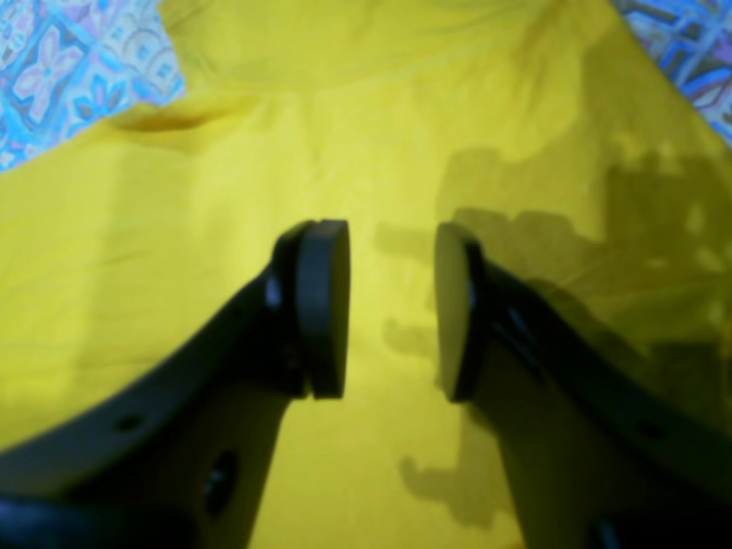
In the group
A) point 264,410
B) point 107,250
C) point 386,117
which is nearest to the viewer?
point 264,410

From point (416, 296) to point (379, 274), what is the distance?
0.023m

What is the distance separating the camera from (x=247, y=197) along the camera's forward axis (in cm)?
25.2

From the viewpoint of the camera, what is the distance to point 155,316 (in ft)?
0.872

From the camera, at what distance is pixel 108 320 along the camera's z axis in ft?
0.921

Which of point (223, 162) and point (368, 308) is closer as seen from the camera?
point (368, 308)

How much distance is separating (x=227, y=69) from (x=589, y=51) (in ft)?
0.697

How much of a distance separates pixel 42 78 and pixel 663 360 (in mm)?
464

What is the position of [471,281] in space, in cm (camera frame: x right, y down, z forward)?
(2.2, 0.2, 8.6)

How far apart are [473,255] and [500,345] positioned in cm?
2.2

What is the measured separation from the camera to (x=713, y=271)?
16.0 cm

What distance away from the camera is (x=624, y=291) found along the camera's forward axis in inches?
6.74

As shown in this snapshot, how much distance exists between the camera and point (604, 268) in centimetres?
17.5

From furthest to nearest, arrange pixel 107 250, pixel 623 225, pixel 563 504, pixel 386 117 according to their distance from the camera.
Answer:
pixel 107 250
pixel 386 117
pixel 623 225
pixel 563 504

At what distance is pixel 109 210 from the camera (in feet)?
0.968

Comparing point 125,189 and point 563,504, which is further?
point 125,189

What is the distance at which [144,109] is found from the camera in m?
0.297

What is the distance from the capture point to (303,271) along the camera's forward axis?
86mm

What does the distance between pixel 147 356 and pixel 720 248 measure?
0.990ft

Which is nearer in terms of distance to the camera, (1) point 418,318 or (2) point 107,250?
(1) point 418,318

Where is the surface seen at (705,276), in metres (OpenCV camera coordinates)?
(0.137, 0.001, 0.161)

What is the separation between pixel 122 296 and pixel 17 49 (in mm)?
263

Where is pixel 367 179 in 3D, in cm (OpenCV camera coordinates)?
(0.1, -5.1, 22.4)
